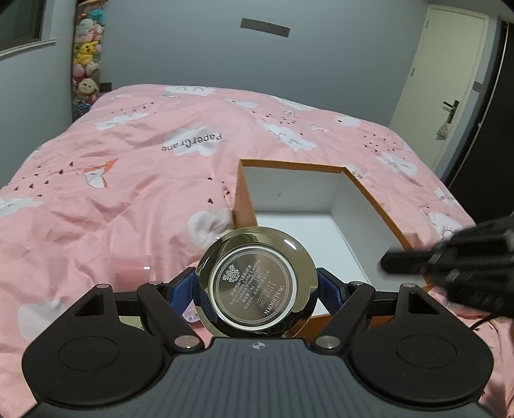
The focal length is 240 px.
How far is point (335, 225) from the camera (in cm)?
47.5
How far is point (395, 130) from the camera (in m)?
2.283
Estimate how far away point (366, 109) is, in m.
2.211
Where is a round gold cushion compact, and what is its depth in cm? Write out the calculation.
Pixel: (256, 282)
Edges: (199, 282), (317, 282)
Apparent span = 317 - 199 = 118 px
True span: about 6.4 cm
Distance from the camera = focal length * true span / apparent span = 240 * 6.4 / 118 = 13.0 cm
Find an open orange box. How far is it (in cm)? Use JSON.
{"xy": [246, 196], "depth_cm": 32.6}
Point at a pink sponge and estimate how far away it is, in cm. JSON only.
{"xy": [133, 268], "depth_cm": 27.5}
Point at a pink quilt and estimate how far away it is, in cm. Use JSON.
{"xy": [128, 179], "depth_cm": 43.1}
